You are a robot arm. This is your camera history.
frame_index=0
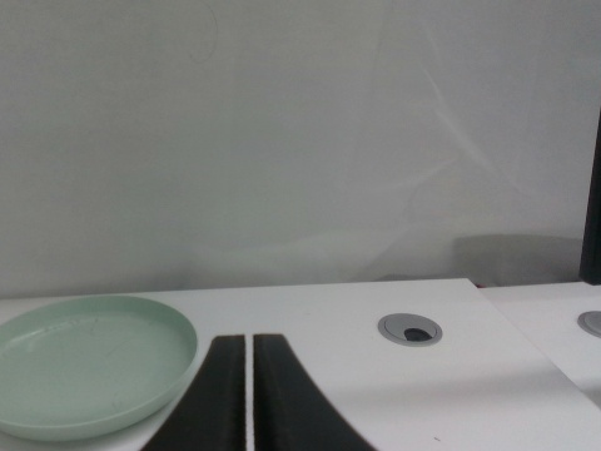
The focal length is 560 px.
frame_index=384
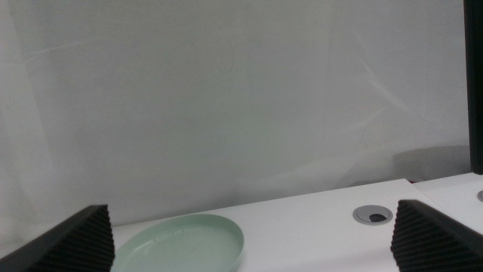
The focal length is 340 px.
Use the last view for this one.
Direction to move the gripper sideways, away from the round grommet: left.
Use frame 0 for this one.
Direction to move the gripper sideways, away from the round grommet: left.
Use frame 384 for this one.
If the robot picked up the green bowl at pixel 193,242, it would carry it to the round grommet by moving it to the right in the frame.
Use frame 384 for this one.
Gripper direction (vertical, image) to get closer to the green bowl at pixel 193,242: down.
